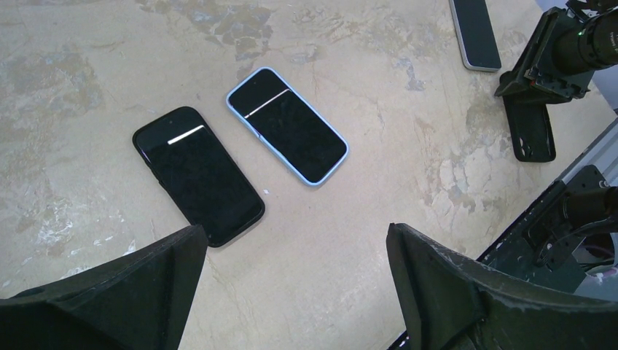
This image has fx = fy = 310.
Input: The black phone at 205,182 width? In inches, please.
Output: About 2.9 inches.
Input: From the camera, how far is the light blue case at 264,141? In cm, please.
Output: About 36.5 centimeters from the camera.
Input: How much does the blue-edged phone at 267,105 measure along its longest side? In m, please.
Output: 0.151 meters or so.
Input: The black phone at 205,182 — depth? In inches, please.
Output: Maybe 13.2 inches.
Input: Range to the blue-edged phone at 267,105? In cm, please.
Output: The camera is 37.3 centimeters from the blue-edged phone at 267,105.
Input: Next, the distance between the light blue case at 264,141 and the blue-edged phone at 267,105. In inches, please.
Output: Somewhere around 1.8 inches.
